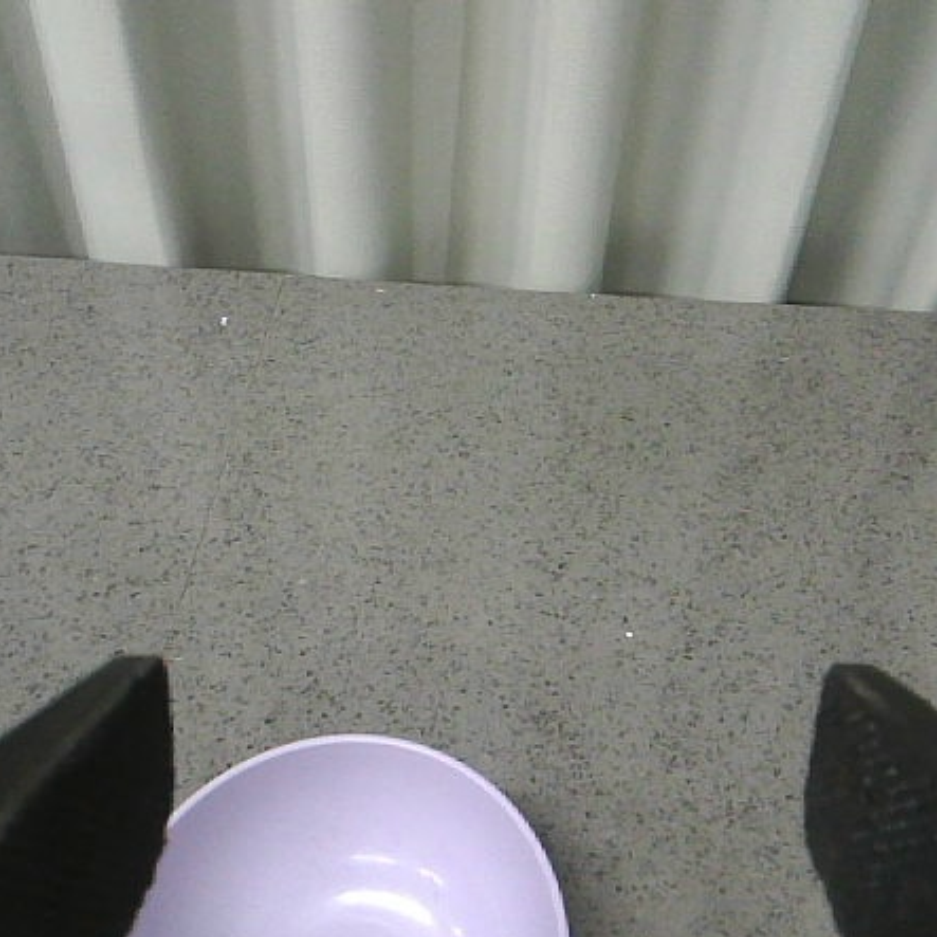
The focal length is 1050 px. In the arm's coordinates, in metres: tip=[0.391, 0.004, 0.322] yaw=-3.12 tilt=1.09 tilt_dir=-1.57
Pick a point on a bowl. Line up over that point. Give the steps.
Bowl: at (347, 876)
Going straight down, the gripper lands: below the picture
Error right in the picture ≈ -0.037 m
Error up in the picture ≈ 0.079 m
Picture right, in the arm's axes = (cos(yaw), sin(yaw)) = (cos(-3.12), sin(-3.12)) = (-1.000, -0.022)
Picture up, in the arm's axes = (-sin(yaw), cos(yaw)) = (0.022, -1.000)
Move = error right × picture right + error up × picture up = -0.037 × (-1.000, -0.022) + 0.079 × (0.022, -1.000) = (0.039, -0.078) m
Target = tip + move = (0.391, 0.004) + (0.039, -0.078) = (0.430, -0.074) m
Distance to move = √(0.039² + (-0.078)²) = 0.087 m
Lined up to begin with (within 0.02 m)? 0.087 ≥ 0.02, so no
